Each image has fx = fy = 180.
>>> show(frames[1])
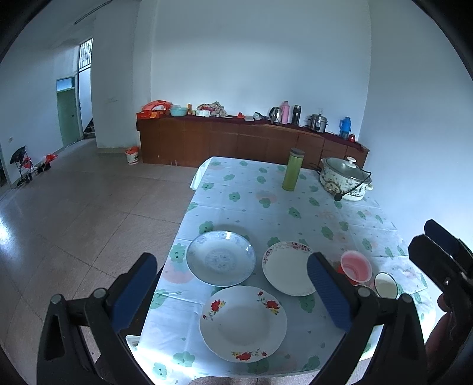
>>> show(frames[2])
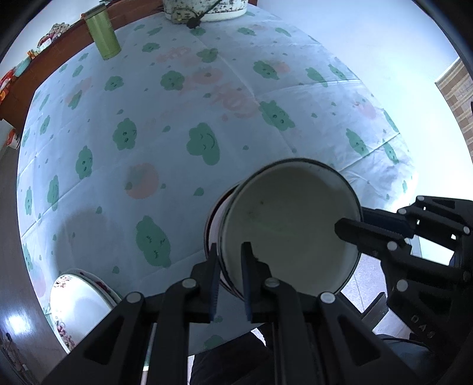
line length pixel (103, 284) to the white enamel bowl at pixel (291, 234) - 9.3 inches
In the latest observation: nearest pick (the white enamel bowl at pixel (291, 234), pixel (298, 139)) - the white enamel bowl at pixel (291, 234)
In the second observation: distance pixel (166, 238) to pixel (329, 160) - 10.8 inches
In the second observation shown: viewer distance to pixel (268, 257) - 5.9 inches
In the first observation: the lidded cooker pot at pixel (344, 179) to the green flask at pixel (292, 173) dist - 10.5 inches
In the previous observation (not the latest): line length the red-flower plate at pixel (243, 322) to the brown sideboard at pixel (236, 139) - 94.8 inches
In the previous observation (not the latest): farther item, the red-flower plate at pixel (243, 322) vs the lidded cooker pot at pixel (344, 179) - the lidded cooker pot
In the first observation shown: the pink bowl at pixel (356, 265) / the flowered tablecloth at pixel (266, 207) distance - 15.5 inches
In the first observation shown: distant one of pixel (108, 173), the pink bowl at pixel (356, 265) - pixel (108, 173)
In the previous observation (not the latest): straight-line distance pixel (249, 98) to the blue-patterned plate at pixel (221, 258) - 103.0 inches
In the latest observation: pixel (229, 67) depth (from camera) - 11.2 inches
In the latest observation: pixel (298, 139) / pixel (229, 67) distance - 7.9 inches
